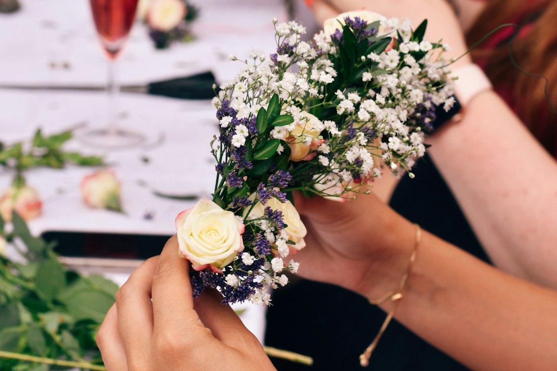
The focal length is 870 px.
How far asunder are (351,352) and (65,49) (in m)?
1.00

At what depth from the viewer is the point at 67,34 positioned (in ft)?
6.66

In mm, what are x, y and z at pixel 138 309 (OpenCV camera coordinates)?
(-106, 94, 652)

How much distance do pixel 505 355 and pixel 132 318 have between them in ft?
1.98

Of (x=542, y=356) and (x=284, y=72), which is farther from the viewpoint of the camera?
(x=542, y=356)

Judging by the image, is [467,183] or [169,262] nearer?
[169,262]

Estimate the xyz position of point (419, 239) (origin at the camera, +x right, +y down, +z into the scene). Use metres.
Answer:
(0.17, 0.06, 1.05)

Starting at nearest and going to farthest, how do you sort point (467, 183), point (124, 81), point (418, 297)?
point (418, 297) < point (467, 183) < point (124, 81)

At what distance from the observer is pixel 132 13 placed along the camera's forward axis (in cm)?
156

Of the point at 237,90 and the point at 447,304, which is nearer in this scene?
the point at 237,90

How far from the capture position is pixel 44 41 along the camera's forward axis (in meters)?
1.97

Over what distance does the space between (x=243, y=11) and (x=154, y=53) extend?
16.6 inches

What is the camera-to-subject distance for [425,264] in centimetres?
106

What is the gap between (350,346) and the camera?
1.40 meters

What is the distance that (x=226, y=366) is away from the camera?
24.5 inches

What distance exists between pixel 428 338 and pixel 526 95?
529mm

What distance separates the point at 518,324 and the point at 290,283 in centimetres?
52

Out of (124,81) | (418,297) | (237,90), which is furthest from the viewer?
(124,81)

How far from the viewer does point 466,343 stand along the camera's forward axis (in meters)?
1.10

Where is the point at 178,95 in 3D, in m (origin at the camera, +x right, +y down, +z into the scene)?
(-0.19, -0.17, 1.61)

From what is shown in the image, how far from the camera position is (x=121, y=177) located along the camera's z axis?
1.42m

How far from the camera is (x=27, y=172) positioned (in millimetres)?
1409

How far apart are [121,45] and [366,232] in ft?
2.56
